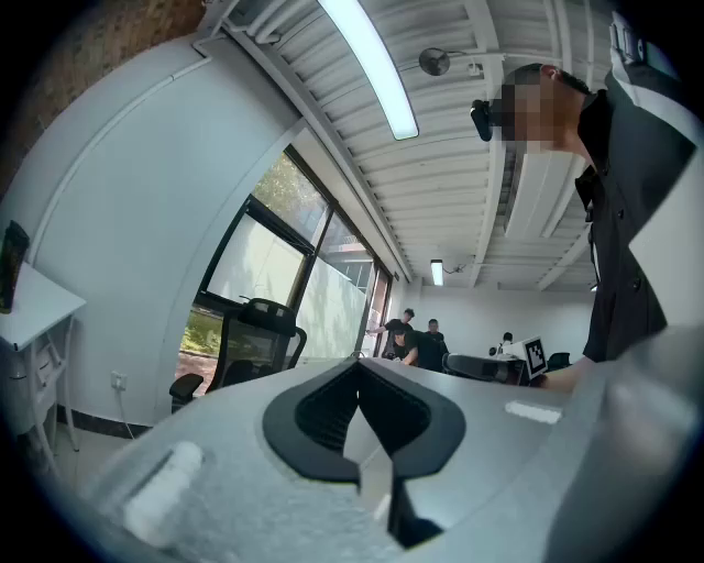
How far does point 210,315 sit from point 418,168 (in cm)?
244.2

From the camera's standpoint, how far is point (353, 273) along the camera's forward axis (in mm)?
2604

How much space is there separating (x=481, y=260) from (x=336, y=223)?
2.537 meters

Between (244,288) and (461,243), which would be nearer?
(244,288)

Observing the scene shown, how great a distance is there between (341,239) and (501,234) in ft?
7.925

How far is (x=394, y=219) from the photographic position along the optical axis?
250.6 cm

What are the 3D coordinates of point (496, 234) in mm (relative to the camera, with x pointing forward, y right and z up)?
(2025, 2165, 639)

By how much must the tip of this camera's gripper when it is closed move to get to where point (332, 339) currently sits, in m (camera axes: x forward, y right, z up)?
(2.148, -0.303, -0.832)

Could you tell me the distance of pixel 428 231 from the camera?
2544mm

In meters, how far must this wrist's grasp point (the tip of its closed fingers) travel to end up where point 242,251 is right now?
1.462

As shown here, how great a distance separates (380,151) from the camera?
152.5cm

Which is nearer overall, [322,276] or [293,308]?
[293,308]

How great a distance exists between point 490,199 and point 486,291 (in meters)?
2.603

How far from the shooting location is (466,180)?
1535 millimetres

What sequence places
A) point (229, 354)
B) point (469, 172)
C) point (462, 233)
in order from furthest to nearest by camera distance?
point (462, 233), point (469, 172), point (229, 354)

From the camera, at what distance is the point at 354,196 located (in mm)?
1911

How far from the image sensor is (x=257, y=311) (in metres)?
0.878

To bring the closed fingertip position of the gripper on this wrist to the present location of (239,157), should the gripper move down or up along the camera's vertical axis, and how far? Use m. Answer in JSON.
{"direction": "up", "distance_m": 0.829}

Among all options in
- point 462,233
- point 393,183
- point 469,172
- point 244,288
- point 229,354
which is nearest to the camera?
point 229,354

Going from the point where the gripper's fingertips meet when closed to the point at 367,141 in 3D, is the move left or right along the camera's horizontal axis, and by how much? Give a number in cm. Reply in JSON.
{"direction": "right", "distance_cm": 14.2}

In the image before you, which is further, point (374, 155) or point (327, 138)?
point (374, 155)

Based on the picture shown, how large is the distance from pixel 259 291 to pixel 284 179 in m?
1.106

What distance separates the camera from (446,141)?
48.21 inches

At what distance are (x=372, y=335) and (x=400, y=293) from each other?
115.0 centimetres

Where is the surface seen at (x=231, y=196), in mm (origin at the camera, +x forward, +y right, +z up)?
(820, -742, 491)

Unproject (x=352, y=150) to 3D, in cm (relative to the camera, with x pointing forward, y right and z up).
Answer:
(159.2, -1.2, 141.6)

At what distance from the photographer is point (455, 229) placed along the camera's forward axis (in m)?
2.289
